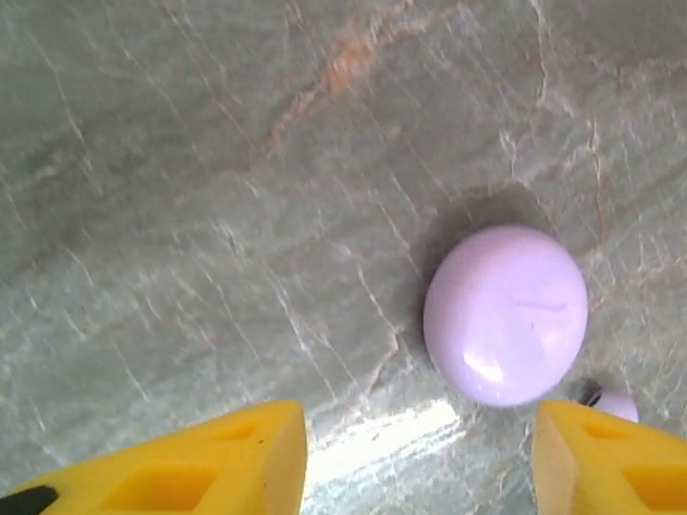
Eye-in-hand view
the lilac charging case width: 46 mm
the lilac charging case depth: 151 mm
